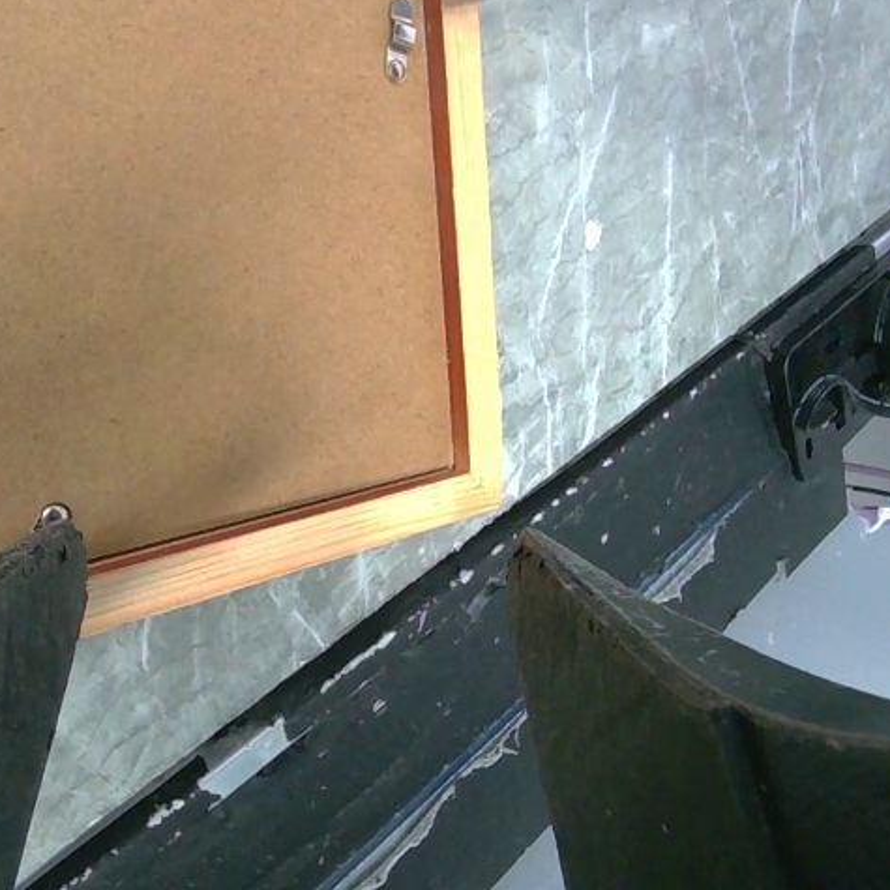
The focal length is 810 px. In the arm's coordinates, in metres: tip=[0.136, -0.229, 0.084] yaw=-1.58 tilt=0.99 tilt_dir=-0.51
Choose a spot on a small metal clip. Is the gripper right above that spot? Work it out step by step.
Small metal clip: pixel (394, 45)
Where the gripper would land: (155, 500)
Gap right in the image ≈ 0.068 m
Gap up in the image ≈ 0.124 m
Image right, in the arm's axes = (cos(yaw), sin(yaw)) = (cos(-1.58), sin(-1.58)) = (-0.009, -1.000)
Image up, in the arm's axes = (-sin(yaw), cos(yaw)) = (1.000, -0.009)
Move = gap right × image right + gap up × image up = 0.068 × (-0.009, -1.000) + 0.124 × (1.000, -0.009) = (0.123, -0.069) m
Goal = tip + move = (0.136, -0.229) + (0.123, -0.069) = (0.259, -0.298) m
Distance to move = √(0.123² + (-0.069)²) = 0.141 m
Lined up (within 0.02 m)? 0.141 ≥ 0.02, so no
